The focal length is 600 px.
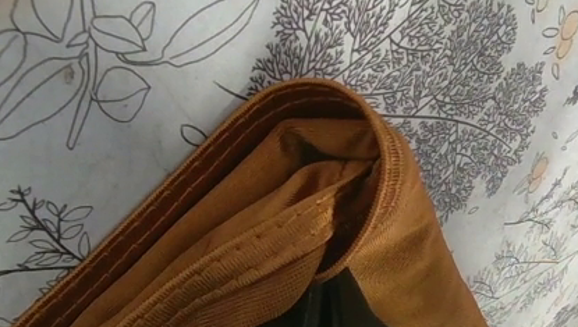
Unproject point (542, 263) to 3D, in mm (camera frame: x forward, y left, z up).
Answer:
(283, -125, -49)

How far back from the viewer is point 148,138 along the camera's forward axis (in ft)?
0.349

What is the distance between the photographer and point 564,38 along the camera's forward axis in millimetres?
188

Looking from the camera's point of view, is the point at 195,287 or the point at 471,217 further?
the point at 471,217

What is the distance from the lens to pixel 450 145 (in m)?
0.173

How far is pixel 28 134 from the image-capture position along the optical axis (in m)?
0.093

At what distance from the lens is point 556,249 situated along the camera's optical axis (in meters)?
0.286

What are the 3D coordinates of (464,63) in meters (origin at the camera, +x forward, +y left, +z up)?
(0.157, -0.047, 0.027)

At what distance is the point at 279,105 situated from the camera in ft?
0.391

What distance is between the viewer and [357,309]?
106mm

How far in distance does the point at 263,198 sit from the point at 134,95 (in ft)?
0.107

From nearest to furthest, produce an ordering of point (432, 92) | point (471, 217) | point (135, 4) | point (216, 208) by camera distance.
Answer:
point (135, 4) < point (216, 208) < point (432, 92) < point (471, 217)

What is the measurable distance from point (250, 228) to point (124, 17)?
43 millimetres

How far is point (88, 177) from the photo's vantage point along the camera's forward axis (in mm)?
102

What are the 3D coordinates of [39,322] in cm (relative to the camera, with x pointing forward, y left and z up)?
(10.8, 4.4, -2.8)

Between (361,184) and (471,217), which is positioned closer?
(361,184)

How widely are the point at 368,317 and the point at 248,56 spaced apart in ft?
0.170

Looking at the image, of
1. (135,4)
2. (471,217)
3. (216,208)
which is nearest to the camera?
(135,4)

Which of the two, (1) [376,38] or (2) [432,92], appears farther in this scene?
(2) [432,92]

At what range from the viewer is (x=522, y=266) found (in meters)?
0.267

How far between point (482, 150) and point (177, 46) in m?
0.119

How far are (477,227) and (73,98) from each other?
0.158 meters

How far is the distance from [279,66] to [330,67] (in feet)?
0.046
